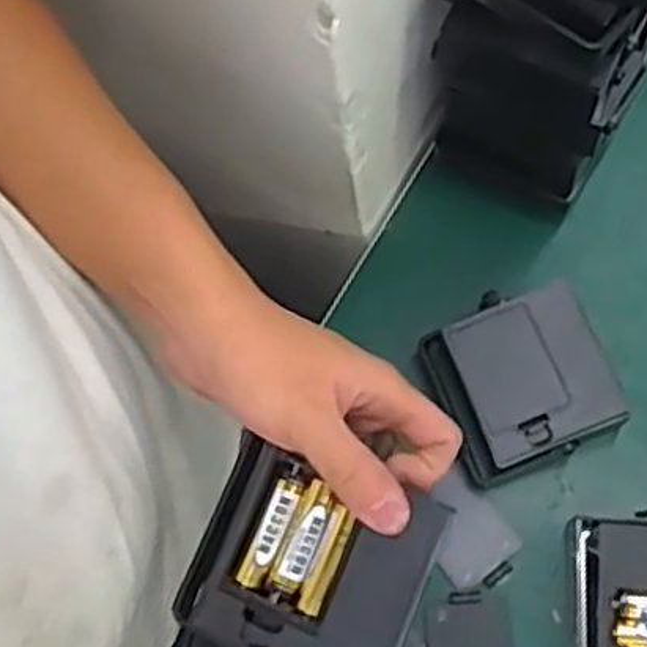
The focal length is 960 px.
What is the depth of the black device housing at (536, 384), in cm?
54.4
